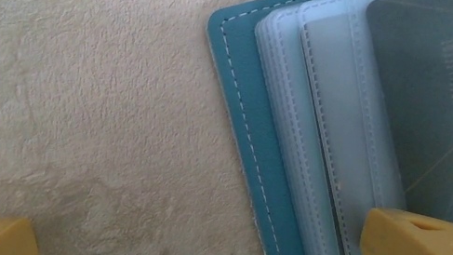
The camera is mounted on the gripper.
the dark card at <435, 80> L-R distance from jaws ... 2.1 inches to the right
